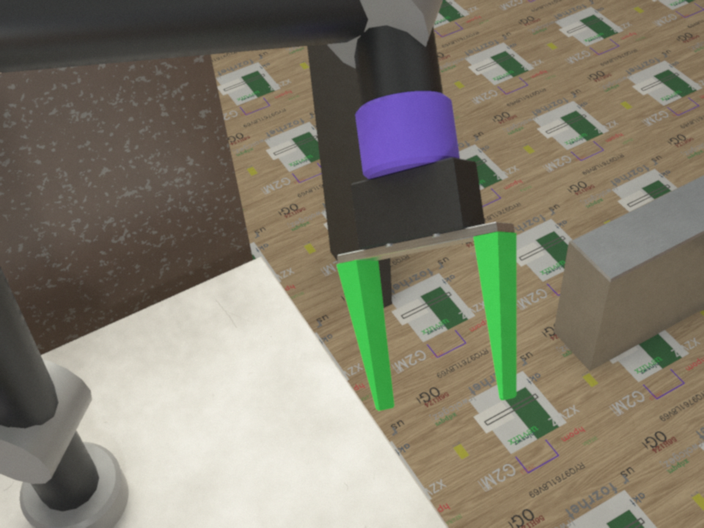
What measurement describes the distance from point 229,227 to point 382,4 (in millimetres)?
552

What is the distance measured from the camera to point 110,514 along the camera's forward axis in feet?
2.634

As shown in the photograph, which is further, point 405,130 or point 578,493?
point 578,493

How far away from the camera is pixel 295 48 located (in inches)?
108.82

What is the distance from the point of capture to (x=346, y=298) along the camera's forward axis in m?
0.592

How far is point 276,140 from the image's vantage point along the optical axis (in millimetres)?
2497

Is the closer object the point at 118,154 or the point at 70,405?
the point at 70,405

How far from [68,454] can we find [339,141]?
3.836ft

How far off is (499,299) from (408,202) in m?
0.082

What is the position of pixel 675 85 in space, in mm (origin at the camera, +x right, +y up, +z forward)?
(885, 488, 2551)

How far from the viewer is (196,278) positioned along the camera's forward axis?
1.093m

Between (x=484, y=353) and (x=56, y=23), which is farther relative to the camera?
(x=484, y=353)

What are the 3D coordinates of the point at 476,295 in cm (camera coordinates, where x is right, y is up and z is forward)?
(28.1, -7.0, 210.7)

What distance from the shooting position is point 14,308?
2.058ft

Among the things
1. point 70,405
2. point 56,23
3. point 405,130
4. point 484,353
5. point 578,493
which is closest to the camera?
point 56,23

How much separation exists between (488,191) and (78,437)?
168.4 cm

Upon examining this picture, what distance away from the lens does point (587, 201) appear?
2.280m

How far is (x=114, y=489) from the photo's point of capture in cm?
80.6

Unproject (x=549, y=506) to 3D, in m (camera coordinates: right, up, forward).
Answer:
(0.373, -0.457, 1.759)

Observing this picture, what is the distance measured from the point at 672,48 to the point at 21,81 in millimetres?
2249

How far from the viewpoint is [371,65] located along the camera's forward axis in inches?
22.19

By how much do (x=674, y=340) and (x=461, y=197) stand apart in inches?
62.63

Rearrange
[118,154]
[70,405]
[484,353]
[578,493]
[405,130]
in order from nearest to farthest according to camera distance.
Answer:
[405,130] → [70,405] → [118,154] → [578,493] → [484,353]
